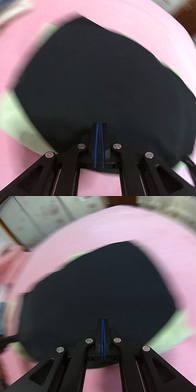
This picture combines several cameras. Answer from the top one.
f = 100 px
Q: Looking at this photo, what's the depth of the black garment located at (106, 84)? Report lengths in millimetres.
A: 144
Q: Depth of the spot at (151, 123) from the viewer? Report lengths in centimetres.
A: 15.2
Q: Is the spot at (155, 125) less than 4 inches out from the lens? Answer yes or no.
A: No
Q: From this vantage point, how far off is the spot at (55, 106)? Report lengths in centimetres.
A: 12.9
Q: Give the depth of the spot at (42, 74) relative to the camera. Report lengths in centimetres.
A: 13.3
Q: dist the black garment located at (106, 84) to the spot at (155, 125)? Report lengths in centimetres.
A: 10.7
